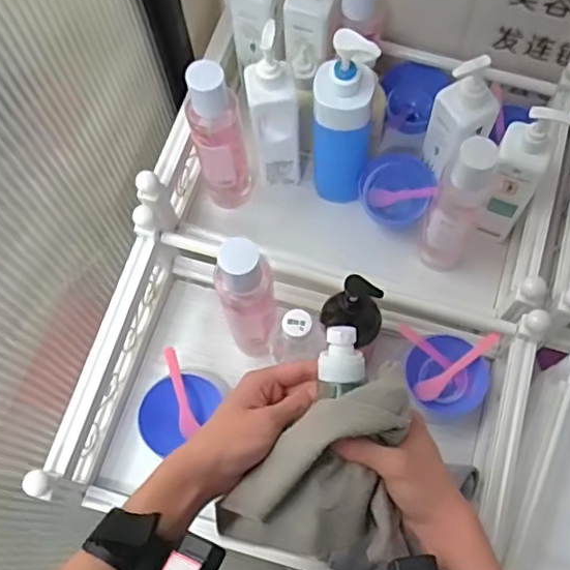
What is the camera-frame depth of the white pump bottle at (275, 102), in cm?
74.3
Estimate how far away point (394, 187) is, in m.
0.799
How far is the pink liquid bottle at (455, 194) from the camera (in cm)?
73.0
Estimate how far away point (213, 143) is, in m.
0.725
